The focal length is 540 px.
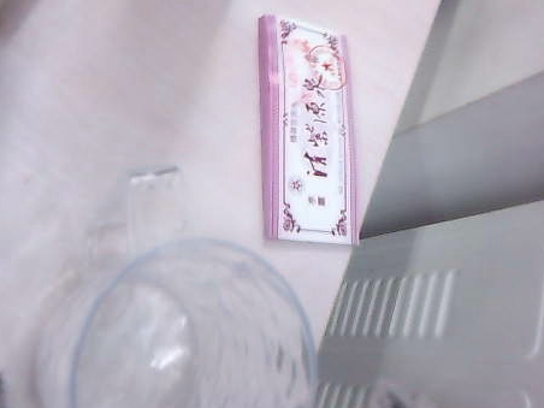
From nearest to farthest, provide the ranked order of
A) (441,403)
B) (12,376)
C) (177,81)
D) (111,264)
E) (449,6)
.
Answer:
(12,376) → (111,264) → (177,81) → (441,403) → (449,6)

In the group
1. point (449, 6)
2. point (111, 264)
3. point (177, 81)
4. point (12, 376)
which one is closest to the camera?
point (12, 376)

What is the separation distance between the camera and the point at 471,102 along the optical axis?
0.361 meters

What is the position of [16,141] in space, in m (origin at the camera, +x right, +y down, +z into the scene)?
(-0.112, -0.028, 0.235)

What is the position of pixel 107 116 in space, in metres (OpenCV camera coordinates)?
(-0.079, -0.042, 0.258)

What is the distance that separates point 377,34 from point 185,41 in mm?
139

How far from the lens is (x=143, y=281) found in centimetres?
25.1

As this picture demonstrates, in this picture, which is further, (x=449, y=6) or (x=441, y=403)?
(x=449, y=6)

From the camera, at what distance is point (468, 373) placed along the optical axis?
341 millimetres

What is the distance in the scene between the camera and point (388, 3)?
374 mm

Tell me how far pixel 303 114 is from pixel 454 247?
0.552 feet

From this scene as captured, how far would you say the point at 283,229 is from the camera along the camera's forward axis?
0.947 ft

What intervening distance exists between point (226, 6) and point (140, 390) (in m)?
0.207

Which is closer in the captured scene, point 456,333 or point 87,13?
point 87,13

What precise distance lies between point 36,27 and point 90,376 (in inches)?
6.33

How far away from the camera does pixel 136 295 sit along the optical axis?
0.814ft

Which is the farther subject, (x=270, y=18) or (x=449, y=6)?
(x=449, y=6)

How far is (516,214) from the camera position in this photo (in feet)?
1.208

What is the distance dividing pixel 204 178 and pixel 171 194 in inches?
0.78

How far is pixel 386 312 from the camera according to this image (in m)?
0.429

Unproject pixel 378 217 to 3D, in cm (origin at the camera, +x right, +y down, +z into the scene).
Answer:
(9.8, 1.2, 51.1)

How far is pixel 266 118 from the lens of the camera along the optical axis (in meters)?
0.297

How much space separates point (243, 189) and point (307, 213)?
0.038 m
